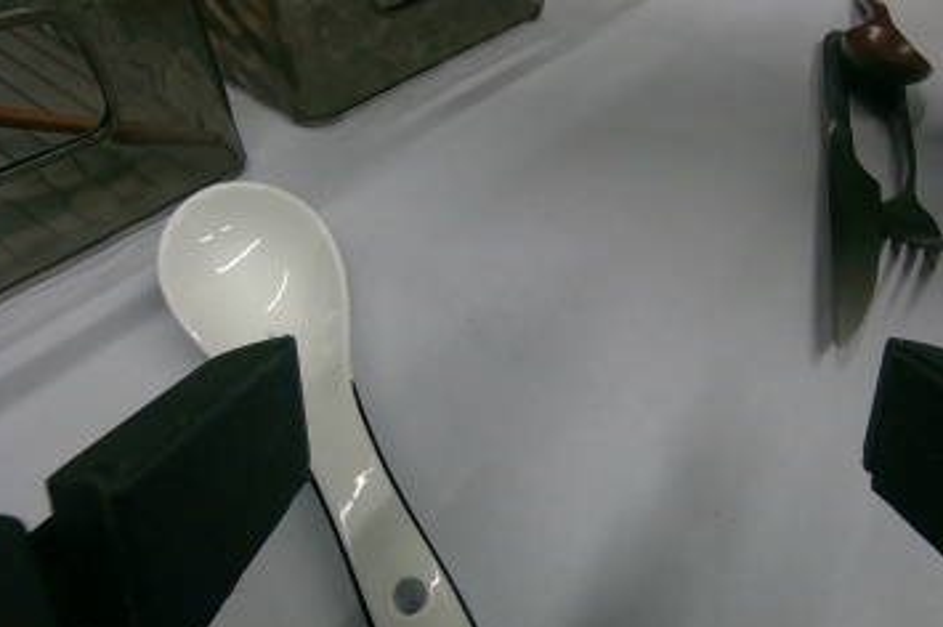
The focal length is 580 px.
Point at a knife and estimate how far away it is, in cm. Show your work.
Pixel: (851, 187)
Endpoints: (826, 190), (877, 188)
Apparent size = √((877 − 826)² + (190 − 188)²) = 51 px
Real size ≈ 2.0 cm
Depth = focal length × real size ÷ apparent size = 580 × 2.0 ÷ 51 = 22.7 cm
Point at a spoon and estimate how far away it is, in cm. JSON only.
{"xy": [251, 264], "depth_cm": 15.0}
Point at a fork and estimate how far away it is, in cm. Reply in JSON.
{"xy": [912, 227], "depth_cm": 20.4}
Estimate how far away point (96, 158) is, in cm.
15.1
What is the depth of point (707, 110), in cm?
25.0
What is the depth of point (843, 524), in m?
0.137
